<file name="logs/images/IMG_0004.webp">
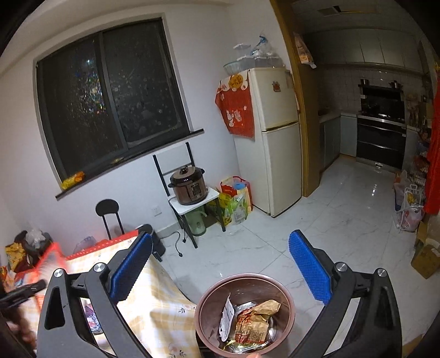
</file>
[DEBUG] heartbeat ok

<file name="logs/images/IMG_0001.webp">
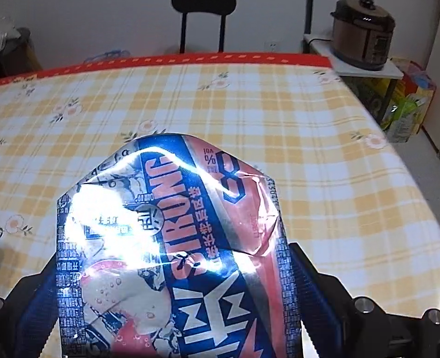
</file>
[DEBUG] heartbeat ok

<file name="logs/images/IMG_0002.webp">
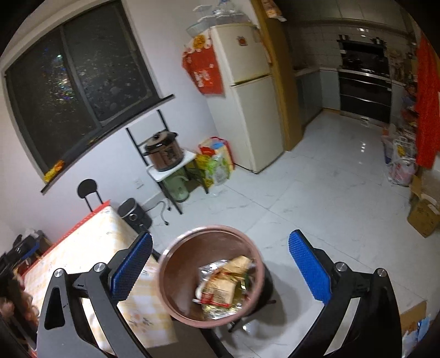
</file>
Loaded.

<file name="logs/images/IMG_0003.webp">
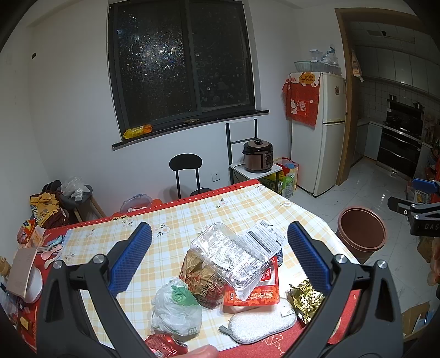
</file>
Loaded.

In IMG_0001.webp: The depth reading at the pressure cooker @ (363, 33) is ninety-one centimetres.
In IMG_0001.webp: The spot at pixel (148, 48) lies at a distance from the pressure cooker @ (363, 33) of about ninety-eight centimetres.
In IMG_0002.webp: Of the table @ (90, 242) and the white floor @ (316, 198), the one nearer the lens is the table.
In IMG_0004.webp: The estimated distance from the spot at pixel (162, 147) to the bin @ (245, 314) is one hundred forty-one centimetres.
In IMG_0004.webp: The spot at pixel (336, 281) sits six centimetres from the camera.
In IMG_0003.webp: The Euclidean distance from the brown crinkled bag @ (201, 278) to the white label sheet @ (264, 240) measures nineteen centimetres.
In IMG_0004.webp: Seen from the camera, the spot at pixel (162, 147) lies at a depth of one hundred forty-five centimetres.
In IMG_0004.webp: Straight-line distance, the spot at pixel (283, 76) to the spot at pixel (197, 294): one hundred eighty-four centimetres.
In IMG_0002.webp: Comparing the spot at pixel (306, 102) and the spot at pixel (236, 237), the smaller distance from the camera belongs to the spot at pixel (236, 237).
